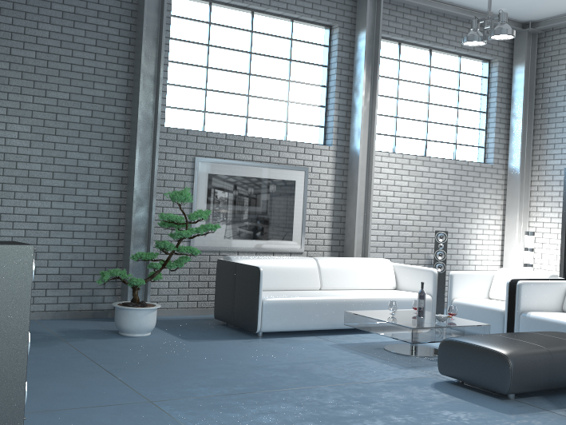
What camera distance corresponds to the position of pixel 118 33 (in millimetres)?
7125

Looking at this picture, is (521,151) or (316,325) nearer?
(316,325)

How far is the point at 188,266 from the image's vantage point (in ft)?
25.0

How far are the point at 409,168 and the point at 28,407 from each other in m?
6.38

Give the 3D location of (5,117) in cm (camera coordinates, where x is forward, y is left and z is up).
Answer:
(655, 263, 90)

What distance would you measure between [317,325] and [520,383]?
7.85 feet

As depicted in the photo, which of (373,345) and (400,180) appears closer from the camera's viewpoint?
(373,345)

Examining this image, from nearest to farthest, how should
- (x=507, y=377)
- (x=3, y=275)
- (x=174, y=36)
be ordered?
(x=3, y=275) → (x=507, y=377) → (x=174, y=36)

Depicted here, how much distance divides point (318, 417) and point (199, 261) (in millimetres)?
3766

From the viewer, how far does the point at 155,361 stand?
532cm

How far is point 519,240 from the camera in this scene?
1014cm

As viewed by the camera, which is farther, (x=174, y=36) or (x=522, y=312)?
(x=174, y=36)

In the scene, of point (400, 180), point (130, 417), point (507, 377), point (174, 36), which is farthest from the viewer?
point (400, 180)

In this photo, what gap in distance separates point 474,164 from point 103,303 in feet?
18.0

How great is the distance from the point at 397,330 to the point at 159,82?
3.34 meters

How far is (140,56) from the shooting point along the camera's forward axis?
699 centimetres

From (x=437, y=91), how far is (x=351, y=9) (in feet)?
6.08

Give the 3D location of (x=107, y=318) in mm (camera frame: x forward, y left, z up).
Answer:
(7120, 1784, -1075)

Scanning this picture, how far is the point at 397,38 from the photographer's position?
925cm

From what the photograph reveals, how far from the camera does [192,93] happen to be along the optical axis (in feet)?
25.6

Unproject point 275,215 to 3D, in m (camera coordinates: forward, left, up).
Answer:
(8.19, 0.09, -0.03)

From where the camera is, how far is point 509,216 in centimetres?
1009

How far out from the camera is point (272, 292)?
7.02m
